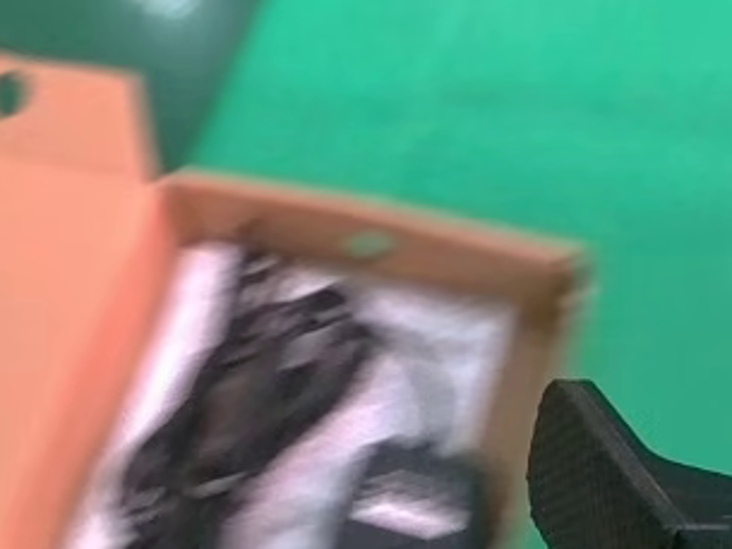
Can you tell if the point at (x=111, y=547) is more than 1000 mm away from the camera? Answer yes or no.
no

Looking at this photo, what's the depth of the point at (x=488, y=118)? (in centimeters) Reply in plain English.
Measured from the camera, the point at (x=488, y=118) is 46.6 cm away.

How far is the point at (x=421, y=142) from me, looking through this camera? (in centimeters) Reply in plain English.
The z-distance from the camera to the point at (x=421, y=142) is 46.6 cm.

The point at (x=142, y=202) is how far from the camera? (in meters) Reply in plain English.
From the viewpoint of this photo, the point at (x=142, y=202) is 0.443 m away.

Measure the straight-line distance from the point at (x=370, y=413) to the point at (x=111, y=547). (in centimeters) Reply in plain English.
The Euclidean distance from the point at (x=370, y=413) to the point at (x=111, y=547) measures 11.5 cm.

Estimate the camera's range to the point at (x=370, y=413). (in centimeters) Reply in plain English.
The point at (x=370, y=413) has a depth from the camera of 40.8 cm.

